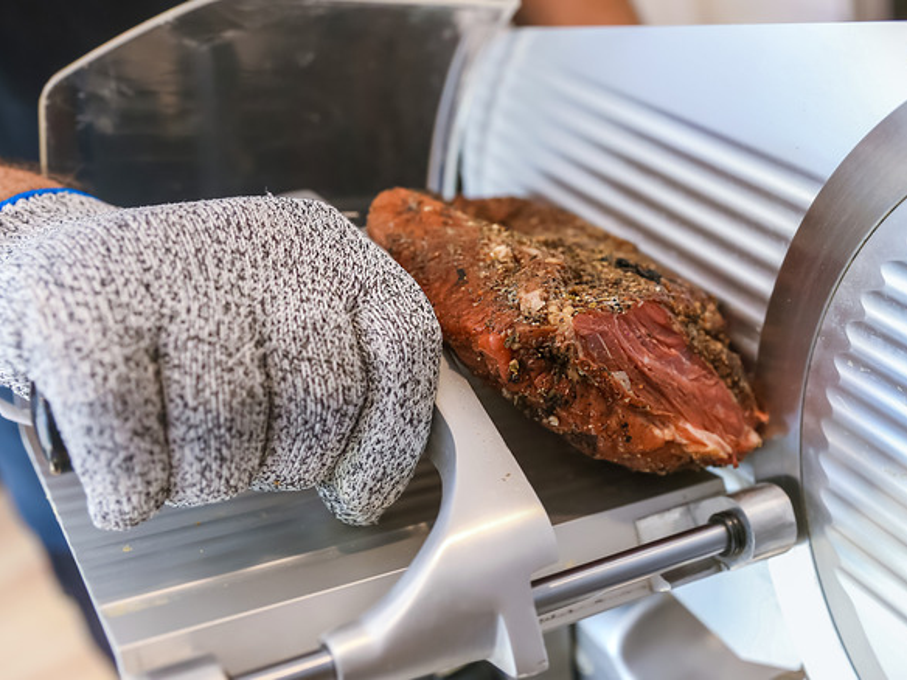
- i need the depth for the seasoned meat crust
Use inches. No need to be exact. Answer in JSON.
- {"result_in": 16}
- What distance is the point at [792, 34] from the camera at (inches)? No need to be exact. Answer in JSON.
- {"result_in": 17}
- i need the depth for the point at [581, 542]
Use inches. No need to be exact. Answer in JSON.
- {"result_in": 16}
